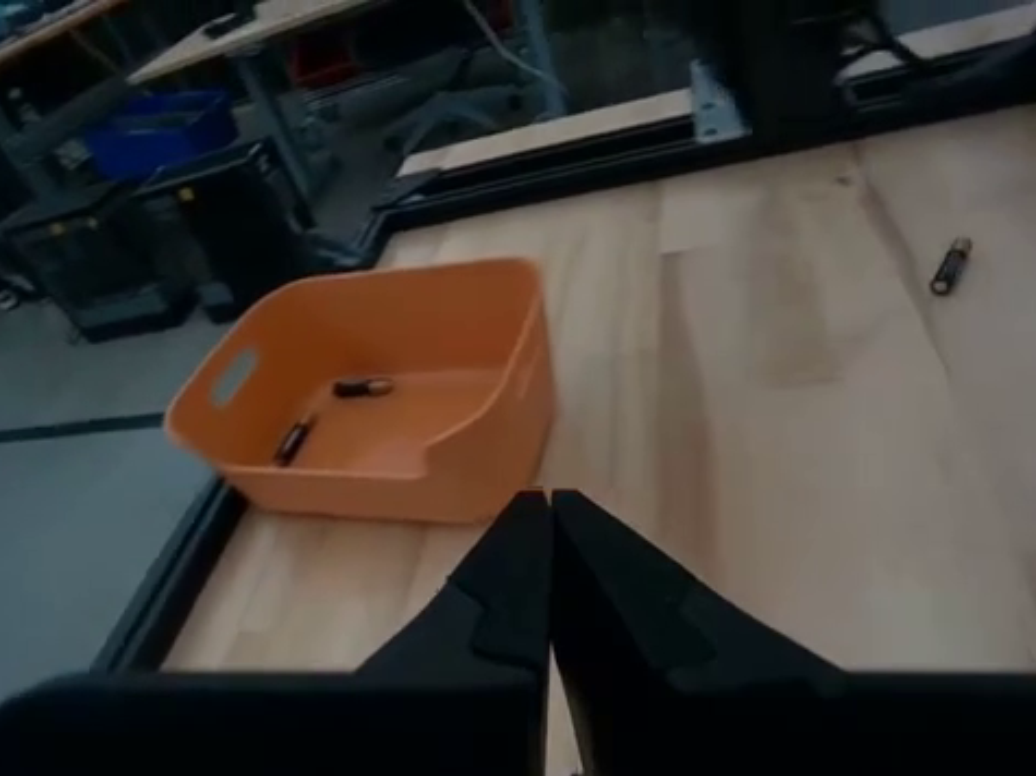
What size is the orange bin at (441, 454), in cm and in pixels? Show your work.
True size ~ 21.3 cm
Edges: (166, 422), (552, 383)
Size in the image = sqrt((552 - 166)**2 + (422 - 383)**2) = 388 px
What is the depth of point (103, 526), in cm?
192.7
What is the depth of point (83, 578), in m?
1.785
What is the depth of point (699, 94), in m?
0.619
